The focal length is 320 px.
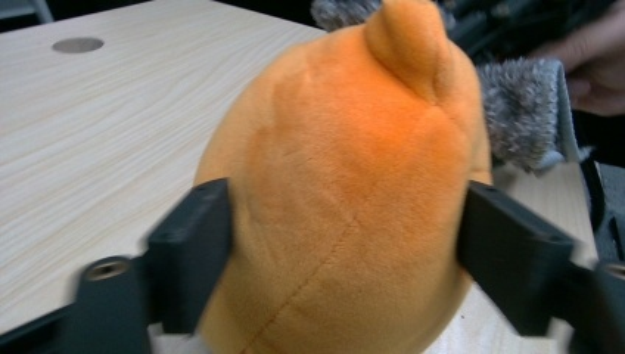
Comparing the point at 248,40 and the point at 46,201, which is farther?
the point at 248,40

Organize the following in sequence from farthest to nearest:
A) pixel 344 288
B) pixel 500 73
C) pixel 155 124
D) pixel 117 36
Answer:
pixel 117 36 > pixel 155 124 > pixel 500 73 > pixel 344 288

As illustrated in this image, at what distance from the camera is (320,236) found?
0.258 ft

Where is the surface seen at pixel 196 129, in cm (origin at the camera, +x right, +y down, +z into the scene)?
(-9.6, -4.0, 26.4)

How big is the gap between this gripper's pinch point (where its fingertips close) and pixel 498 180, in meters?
0.20

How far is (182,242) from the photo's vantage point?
0.06m

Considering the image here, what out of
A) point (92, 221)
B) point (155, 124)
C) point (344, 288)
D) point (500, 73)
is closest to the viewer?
point (344, 288)

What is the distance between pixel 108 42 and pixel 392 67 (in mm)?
413

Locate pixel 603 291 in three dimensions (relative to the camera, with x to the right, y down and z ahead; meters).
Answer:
(0.054, 0.021, 0.059)

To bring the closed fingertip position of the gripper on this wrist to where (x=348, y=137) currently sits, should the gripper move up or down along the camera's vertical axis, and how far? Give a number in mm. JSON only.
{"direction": "up", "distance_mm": 17}

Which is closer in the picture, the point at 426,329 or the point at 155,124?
the point at 426,329

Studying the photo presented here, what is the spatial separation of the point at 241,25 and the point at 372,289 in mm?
464

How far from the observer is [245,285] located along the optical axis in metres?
0.09

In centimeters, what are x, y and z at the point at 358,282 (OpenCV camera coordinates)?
(1.1, 2.5, 7.7)

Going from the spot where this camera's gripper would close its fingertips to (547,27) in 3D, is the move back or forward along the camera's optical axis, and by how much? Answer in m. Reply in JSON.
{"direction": "forward", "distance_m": 0.039}

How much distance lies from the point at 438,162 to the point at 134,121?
259 millimetres

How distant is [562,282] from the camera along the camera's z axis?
0.07m

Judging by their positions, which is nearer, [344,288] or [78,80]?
[344,288]

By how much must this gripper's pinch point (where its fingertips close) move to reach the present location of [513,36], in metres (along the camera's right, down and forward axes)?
(0.088, -0.076, 0.041)

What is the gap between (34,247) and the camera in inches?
6.76

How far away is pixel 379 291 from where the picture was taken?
0.257 feet

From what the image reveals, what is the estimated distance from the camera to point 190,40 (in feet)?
1.31

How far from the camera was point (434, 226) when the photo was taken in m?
0.08

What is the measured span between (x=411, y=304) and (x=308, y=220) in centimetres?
3.4

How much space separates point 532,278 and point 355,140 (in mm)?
49

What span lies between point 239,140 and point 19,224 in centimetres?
17.5

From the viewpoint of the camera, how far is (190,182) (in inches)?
8.59
